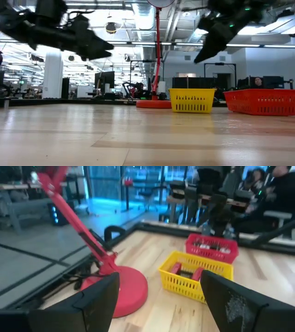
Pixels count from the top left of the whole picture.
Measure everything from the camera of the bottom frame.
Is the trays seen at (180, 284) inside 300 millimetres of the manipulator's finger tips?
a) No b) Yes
b)
